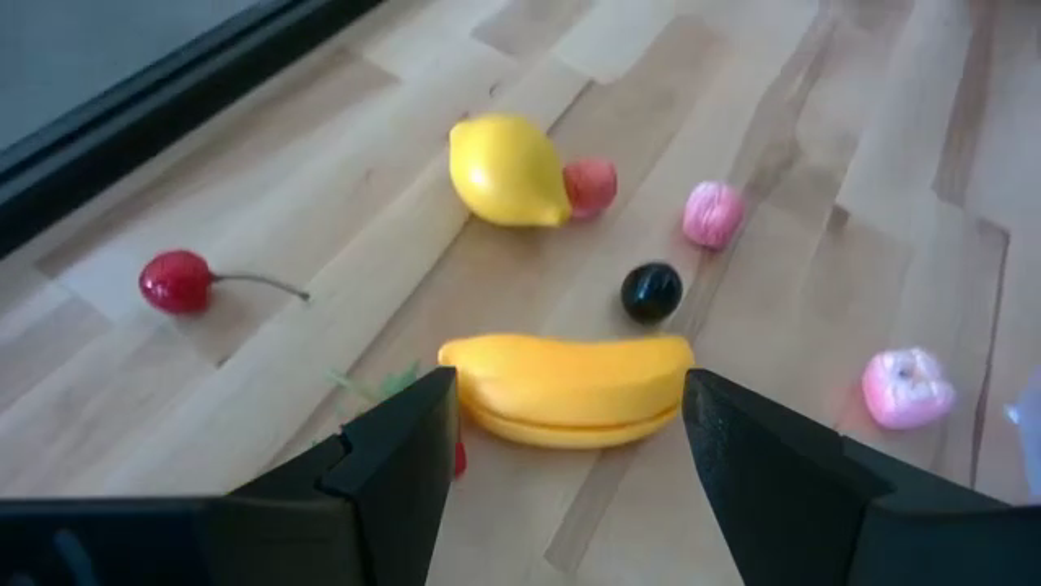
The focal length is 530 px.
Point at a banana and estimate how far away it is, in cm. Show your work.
Location: (558, 393)
Edge pixels: (565, 447), (566, 342)
Size in the image = √((566 − 565)² + (447 − 342)²) = 105 px
True size ≈ 3.5 cm
Depth = focal length × true size / size in the image = 530 × 3.5 / 105 = 17.7 cm
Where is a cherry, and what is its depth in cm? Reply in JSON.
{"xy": [174, 279], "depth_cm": 18.5}
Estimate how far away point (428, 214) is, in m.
0.234
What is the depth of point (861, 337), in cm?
23.1
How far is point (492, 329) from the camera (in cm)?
21.1
